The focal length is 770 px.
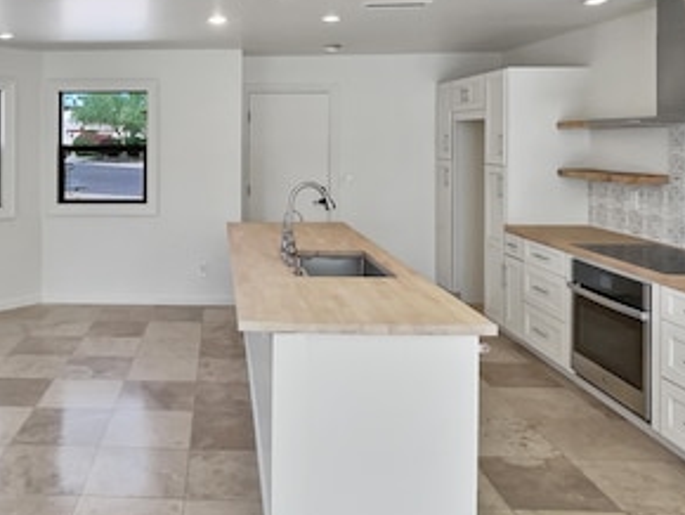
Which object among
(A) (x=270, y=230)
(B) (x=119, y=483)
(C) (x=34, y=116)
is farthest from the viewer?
(C) (x=34, y=116)

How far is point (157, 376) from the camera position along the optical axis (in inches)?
196

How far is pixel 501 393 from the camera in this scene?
501 centimetres

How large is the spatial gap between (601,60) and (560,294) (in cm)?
181

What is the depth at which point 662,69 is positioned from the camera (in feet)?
15.5

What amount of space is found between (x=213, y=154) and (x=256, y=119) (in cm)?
70

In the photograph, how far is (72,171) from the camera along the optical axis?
705 cm

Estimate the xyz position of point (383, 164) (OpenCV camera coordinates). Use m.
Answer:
(0.36, -0.91, 7.78)

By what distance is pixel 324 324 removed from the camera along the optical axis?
2.72 metres

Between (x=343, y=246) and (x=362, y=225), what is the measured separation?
9.69ft

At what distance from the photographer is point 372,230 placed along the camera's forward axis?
783 cm

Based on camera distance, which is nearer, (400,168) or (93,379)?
(93,379)

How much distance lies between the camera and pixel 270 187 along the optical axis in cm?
770

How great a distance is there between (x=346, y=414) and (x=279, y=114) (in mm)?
5202

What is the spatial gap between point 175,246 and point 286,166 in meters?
1.38

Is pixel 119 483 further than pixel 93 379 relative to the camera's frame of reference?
No

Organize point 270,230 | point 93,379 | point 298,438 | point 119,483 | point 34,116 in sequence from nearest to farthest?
point 298,438 < point 119,483 < point 93,379 < point 270,230 < point 34,116

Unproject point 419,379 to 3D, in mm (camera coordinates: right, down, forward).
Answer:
(255, 435, 2865)

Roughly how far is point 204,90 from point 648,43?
3.53 m

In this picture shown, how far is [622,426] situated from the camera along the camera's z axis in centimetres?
456

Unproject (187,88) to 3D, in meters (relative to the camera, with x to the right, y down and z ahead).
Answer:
(-1.43, -1.55, 6.97)

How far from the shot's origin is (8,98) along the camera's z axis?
6476 millimetres

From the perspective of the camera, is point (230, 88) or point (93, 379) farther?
point (230, 88)
